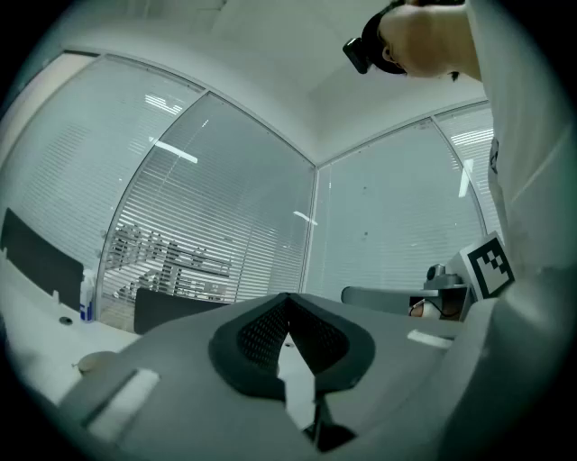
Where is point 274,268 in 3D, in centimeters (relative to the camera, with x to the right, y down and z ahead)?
(-10.1, 28.4, 90.7)

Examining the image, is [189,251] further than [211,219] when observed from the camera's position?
No

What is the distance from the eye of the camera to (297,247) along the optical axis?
1061 mm

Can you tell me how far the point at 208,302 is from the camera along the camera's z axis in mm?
597

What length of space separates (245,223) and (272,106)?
121.3 cm

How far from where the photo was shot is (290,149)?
45.54 inches

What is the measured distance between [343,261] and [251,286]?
2.031ft

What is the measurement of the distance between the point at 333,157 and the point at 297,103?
96.2cm

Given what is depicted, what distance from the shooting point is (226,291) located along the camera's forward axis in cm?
68.6

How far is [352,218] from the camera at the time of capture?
0.920 meters

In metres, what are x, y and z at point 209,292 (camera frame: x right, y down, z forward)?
(-0.425, 0.347, 0.626)

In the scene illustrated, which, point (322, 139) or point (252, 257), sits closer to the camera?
point (252, 257)

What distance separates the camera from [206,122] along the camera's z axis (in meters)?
0.687

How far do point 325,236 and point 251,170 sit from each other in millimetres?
733

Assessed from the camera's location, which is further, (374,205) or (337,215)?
(337,215)

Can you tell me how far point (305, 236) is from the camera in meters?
1.133

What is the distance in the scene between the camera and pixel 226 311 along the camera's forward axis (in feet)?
0.240
